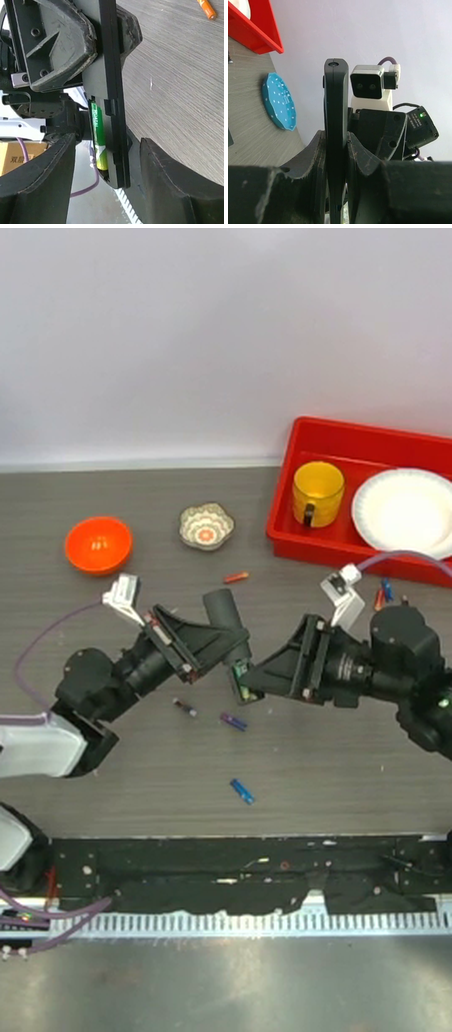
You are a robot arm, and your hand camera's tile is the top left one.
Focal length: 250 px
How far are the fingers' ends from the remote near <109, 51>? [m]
The remote near <109, 51> is 0.055 m away.
